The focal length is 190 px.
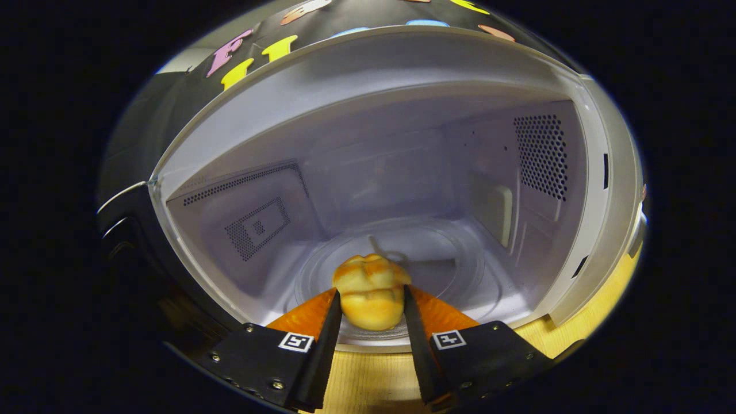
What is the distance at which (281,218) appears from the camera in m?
0.252

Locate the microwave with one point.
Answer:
(598, 190)

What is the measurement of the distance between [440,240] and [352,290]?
0.153 meters

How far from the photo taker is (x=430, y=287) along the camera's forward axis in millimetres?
169

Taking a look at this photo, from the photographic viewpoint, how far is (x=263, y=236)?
20.3 cm

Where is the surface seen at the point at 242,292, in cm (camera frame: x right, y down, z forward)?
(-12.8, 8.8, 13.5)

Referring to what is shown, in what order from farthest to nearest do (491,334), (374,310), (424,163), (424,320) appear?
(424,163)
(374,310)
(424,320)
(491,334)

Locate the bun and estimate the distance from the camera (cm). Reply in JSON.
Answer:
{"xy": [370, 290], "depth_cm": 12.0}

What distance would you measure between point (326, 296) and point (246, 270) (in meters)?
0.102

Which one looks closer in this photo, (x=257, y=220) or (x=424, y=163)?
(x=257, y=220)

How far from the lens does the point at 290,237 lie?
26.2 centimetres

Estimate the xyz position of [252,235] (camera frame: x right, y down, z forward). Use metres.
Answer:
(-0.139, 0.028, 0.183)

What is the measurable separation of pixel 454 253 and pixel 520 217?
10.2cm

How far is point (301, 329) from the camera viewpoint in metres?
0.078

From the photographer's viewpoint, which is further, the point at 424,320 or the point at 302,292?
the point at 302,292

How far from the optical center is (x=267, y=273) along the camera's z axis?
0.187 m

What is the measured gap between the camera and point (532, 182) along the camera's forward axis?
3.65 inches

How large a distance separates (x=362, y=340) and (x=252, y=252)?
0.154 metres

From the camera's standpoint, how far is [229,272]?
129 mm
